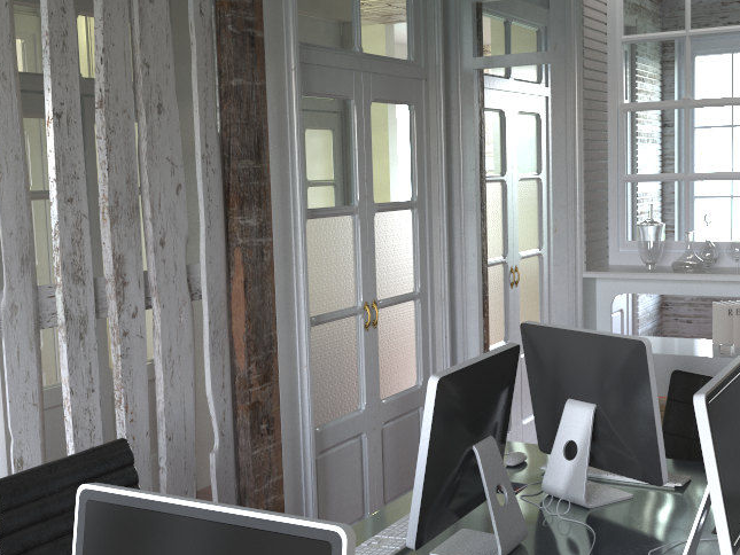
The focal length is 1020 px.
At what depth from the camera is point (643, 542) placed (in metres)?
2.51

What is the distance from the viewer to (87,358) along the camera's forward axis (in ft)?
9.53

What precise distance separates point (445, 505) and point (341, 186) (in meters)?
1.92

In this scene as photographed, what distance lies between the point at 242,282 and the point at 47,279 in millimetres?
2751

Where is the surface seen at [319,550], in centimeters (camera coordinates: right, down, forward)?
(-7, 36, 133)

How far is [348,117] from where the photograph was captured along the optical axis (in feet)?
13.4

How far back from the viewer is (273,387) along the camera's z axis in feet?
11.8

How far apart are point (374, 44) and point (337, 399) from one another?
4.87 feet

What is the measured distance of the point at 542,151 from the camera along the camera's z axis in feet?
19.3

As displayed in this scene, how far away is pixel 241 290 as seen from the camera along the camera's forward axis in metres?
3.44

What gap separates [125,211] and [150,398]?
2497mm

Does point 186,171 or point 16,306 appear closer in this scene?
point 16,306

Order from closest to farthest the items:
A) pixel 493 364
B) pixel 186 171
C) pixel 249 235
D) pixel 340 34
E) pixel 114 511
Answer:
pixel 114 511
pixel 493 364
pixel 249 235
pixel 340 34
pixel 186 171

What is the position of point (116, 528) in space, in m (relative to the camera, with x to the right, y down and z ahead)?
(-0.37, 0.37, 1.51)

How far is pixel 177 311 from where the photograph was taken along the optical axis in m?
3.22

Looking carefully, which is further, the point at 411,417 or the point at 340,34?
the point at 411,417

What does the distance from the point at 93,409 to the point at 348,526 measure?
177 cm

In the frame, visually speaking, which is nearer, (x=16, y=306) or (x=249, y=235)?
(x=16, y=306)

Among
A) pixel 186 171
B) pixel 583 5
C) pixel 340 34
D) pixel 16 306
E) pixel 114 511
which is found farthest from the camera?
pixel 186 171

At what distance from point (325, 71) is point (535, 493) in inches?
72.7

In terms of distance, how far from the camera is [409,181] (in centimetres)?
454

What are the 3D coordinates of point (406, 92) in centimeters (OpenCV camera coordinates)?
(16, -81, 447)

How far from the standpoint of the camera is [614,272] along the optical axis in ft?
14.5
